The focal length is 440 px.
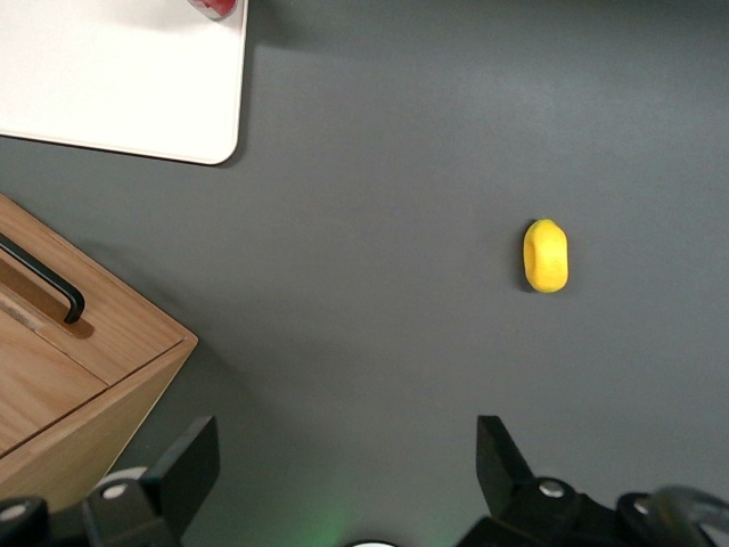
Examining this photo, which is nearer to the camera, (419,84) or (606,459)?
(419,84)

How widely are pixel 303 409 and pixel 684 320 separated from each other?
49.2cm

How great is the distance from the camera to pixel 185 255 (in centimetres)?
55.8

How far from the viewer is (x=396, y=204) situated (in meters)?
0.526

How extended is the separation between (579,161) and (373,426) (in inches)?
16.47

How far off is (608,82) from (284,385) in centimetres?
53.4

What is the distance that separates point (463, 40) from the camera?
485mm

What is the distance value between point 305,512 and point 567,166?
575 millimetres

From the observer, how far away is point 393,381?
572 millimetres

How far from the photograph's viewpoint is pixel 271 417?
59.5cm

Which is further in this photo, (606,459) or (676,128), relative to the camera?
(606,459)

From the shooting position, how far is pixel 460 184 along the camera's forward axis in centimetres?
51.6

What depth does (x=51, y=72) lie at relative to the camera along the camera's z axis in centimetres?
52.1

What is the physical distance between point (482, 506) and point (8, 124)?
2.582ft

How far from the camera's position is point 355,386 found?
577 millimetres

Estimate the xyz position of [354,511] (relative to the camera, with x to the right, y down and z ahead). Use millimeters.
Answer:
(-21, 335, 616)

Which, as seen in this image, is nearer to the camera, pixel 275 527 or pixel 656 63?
pixel 656 63

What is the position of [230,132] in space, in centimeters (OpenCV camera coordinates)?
(-16.5, -16.8, 51.9)

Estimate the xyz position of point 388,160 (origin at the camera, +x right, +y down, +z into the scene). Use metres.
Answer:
(0.023, -0.134, 0.517)

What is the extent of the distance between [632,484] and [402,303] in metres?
0.395

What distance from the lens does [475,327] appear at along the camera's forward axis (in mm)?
550

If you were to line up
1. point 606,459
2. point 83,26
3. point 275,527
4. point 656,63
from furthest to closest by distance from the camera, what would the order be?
point 275,527 → point 606,459 → point 83,26 → point 656,63

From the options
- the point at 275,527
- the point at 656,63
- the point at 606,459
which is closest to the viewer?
the point at 656,63
